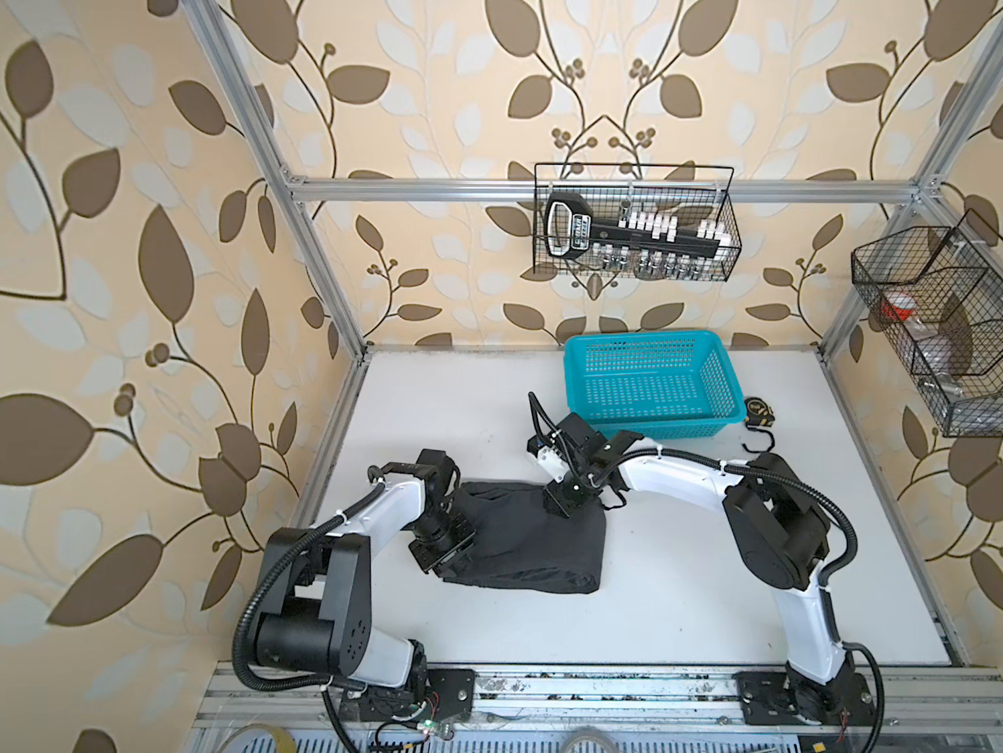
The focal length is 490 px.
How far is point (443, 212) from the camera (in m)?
0.985
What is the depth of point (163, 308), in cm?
67.3
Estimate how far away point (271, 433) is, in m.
0.924
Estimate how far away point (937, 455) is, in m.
0.921
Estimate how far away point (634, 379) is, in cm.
116.9
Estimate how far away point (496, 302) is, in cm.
116.3
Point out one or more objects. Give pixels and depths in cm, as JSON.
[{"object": "black white tool set", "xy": [571, 230], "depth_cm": 86.6}, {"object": "grey tape ring", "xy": [584, 730], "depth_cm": 73.7}]
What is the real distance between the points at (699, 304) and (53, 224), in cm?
107.9
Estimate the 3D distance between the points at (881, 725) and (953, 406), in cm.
46.5
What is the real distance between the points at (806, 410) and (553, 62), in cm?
86.0
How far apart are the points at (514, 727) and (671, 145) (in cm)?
99.1
